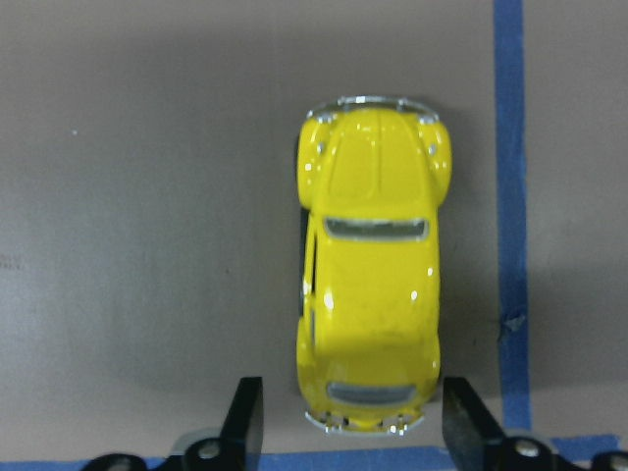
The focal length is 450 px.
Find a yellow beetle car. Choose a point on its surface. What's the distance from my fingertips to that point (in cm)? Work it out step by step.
Where the fingertips would meet: pixel (351, 400), depth ≈ 16.0 cm
Yellow beetle car: pixel (374, 154), depth ≈ 13.7 cm
Forward = object depth − fingertip depth = 13.7 − 16.0 = -2.3 cm
Right of the fingertips ≈ 0.5 cm
Down from the fingertips ≈ -8.2 cm
Straight-line distance = √(forward² + right² + down²) = √((-2.3)² + 0.5² + (-8.2)²) = 8.5 cm
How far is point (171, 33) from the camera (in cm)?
16.5
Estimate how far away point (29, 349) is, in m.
0.18
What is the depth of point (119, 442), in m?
0.18
